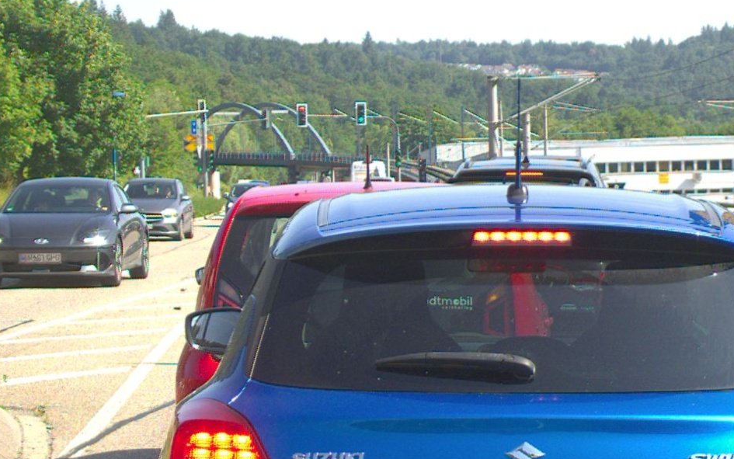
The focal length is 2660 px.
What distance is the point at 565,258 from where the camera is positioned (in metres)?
5.82

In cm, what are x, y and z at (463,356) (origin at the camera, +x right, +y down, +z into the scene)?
(20, 27, 562)

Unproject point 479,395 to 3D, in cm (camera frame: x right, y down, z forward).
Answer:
(23, 34, 553)

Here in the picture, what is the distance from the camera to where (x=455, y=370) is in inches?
267

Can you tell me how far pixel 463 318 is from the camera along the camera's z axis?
5.60m

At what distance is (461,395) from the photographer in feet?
18.3

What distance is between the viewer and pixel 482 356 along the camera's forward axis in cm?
562

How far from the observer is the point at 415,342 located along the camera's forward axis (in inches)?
270

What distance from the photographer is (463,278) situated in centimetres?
561

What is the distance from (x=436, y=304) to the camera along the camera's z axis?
675 centimetres

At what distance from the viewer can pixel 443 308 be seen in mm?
6035
